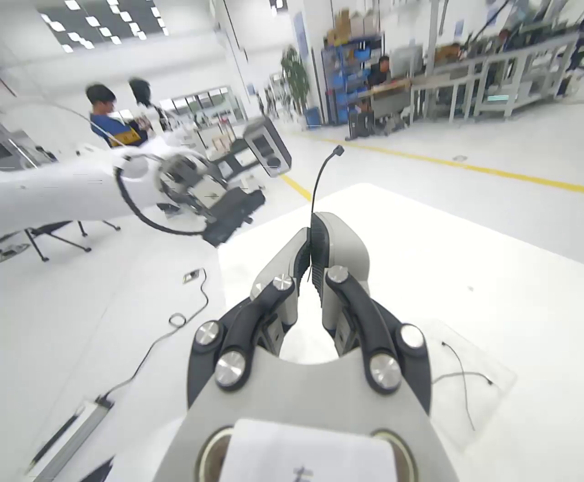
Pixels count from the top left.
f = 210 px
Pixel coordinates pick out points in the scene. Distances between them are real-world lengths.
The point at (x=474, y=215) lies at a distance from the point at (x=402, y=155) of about 1.51 m.
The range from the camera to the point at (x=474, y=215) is 1.53 m.
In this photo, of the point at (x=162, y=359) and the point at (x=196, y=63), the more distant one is the point at (x=196, y=63).
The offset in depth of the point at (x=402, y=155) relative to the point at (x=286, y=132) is -3.00 m.
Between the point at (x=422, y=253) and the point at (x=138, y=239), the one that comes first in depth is the point at (x=422, y=253).
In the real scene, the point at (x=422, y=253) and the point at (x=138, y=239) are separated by 3.07 m, point to point.
